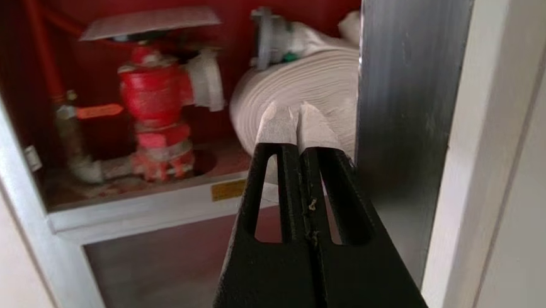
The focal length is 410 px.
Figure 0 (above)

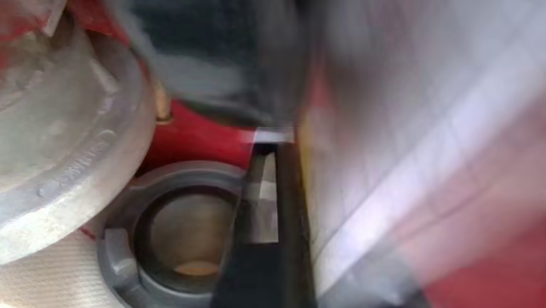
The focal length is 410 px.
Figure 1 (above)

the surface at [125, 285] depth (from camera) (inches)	8
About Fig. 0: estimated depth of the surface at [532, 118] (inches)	21
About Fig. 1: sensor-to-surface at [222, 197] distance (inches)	10
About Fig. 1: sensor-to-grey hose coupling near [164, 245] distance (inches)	9
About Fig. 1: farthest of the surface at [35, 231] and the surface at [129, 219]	surface at [129, 219]
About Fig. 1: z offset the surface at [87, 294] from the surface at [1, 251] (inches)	3
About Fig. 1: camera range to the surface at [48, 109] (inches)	5
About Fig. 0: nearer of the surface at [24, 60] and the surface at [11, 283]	surface at [24, 60]
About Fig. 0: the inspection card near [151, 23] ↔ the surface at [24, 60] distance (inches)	9
